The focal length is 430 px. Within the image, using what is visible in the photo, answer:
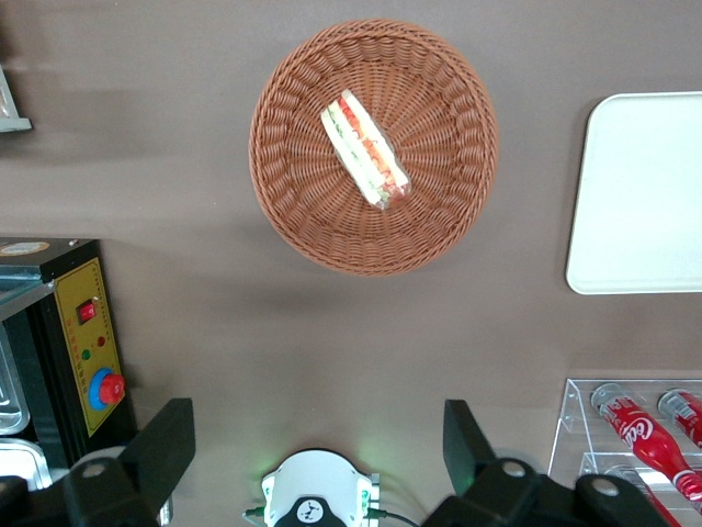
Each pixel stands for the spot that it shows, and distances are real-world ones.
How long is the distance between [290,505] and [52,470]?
0.319 m

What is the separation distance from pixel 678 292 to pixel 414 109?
46.8cm

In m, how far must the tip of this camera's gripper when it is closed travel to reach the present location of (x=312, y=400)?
0.547

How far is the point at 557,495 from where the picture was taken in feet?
0.332

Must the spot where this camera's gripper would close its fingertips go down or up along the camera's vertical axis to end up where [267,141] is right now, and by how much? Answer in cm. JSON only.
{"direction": "up", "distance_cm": 20.5}

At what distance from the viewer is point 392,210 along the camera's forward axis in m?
0.564

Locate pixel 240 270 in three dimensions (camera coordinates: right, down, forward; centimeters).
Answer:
(-16.2, 0.2, 61.0)

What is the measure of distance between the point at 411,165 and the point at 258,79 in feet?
0.716

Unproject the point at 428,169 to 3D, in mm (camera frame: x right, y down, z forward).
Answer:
(95, -128, 545)

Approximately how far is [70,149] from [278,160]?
0.915ft

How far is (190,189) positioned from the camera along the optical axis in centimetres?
57.1

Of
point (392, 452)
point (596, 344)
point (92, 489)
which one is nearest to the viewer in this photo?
point (92, 489)

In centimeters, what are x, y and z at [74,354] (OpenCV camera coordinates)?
(-35.9, 10.9, 54.2)

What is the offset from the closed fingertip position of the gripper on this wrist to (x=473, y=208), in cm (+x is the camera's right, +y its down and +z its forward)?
(15.7, -12.7, 35.3)

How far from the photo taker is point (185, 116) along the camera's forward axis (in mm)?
540

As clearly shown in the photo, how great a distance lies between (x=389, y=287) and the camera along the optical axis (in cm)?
61.5

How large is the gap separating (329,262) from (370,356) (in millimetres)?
188

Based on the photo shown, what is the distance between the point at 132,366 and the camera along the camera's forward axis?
666mm

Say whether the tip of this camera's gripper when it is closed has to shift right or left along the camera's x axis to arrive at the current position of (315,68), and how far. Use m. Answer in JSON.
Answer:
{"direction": "left", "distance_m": 0.033}

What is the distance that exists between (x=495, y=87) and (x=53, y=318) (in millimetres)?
605

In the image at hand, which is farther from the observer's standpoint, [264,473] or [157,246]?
[264,473]

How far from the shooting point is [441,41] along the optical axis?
0.454 metres

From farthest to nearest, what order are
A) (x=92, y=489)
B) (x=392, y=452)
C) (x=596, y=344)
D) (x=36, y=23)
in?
(x=392, y=452), (x=596, y=344), (x=36, y=23), (x=92, y=489)

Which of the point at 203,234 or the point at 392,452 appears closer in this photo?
the point at 203,234

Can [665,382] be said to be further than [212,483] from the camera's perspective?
No

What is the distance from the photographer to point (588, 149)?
1.780 feet

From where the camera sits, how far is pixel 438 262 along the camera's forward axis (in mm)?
602
